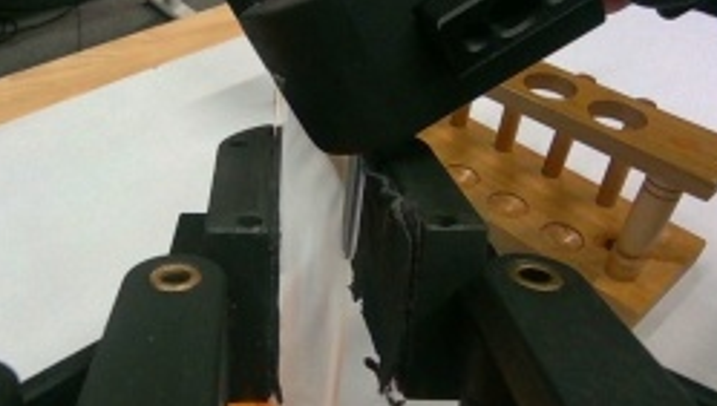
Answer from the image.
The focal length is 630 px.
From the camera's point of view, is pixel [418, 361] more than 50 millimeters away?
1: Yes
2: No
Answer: 1: Yes
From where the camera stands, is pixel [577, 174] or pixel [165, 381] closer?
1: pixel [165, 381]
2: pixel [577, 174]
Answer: 1: pixel [165, 381]
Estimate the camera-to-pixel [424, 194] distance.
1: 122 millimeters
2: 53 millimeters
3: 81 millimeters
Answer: 3: 81 millimeters
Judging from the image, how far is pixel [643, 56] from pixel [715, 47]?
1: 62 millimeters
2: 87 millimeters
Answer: 1: 62 millimeters
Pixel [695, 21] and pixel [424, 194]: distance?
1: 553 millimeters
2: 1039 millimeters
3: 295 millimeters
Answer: 1: 553 millimeters
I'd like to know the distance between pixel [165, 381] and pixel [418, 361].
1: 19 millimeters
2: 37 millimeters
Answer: 2: 37 millimeters
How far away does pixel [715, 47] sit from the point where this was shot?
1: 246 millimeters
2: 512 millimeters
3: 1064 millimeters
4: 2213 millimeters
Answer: 2: 512 millimeters
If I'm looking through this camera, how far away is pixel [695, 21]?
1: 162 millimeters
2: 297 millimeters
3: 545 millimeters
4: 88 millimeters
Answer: 3: 545 millimeters
